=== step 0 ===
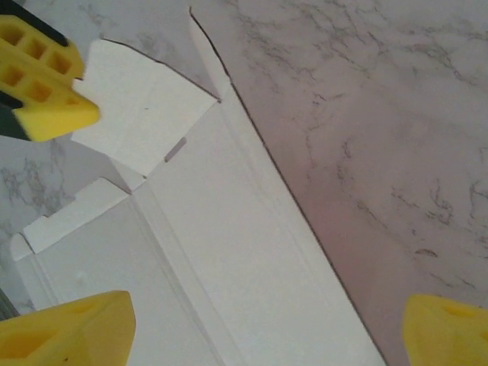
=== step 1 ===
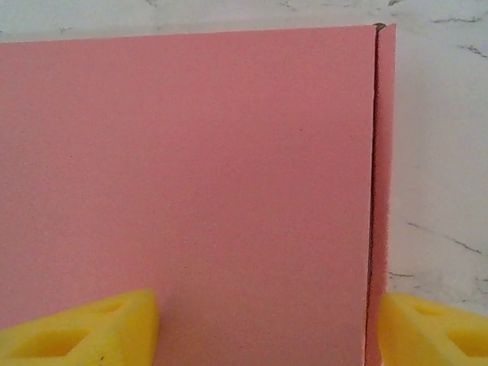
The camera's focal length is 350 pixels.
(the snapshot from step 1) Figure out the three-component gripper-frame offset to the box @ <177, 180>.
Left 33 mm / up 16 mm / forward 45 mm
